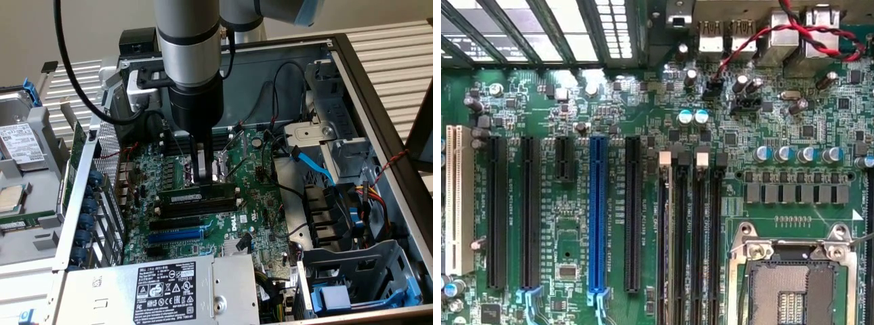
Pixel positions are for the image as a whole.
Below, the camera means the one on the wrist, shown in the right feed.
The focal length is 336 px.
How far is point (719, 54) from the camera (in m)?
0.187
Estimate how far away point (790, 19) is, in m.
0.097
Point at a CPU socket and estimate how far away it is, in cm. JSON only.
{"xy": [792, 306], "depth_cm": 19.9}
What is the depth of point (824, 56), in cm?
16.9
